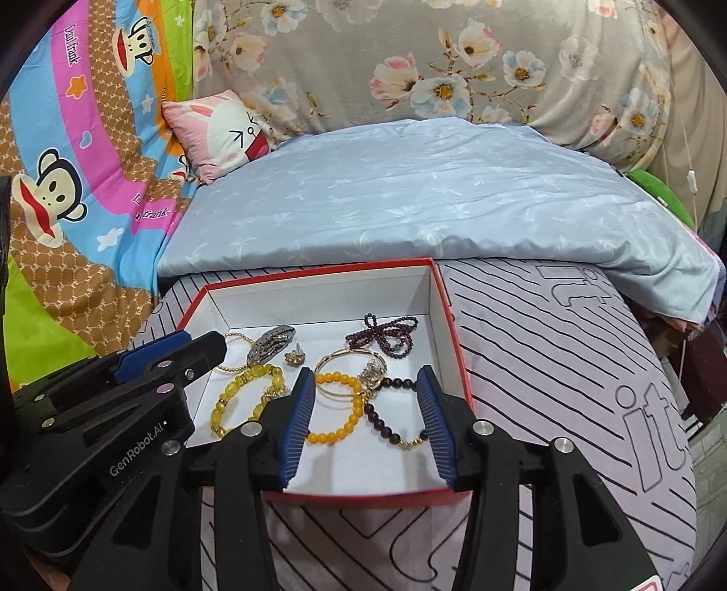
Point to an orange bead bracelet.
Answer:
(345, 428)

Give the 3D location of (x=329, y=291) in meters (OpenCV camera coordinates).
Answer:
(-0.033, -0.014, 0.259)

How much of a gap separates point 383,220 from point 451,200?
0.115 metres

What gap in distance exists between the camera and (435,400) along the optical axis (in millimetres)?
95

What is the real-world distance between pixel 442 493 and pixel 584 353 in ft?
0.664

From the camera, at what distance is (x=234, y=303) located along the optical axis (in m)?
0.271

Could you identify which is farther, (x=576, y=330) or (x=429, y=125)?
(x=429, y=125)

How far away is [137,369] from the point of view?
10.9 centimetres

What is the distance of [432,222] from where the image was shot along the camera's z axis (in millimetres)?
338

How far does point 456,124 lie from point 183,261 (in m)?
0.933

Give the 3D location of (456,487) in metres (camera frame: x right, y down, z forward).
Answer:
(0.025, 0.050, 0.063)

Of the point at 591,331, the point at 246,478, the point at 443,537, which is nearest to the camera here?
the point at 246,478

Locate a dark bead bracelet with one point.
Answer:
[381,423]

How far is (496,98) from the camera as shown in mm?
733

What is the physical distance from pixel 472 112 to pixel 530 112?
0.776 feet

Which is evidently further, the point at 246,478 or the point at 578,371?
the point at 578,371

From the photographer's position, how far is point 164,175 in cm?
56.9

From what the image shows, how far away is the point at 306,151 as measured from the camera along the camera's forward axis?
0.794m

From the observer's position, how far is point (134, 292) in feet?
1.200
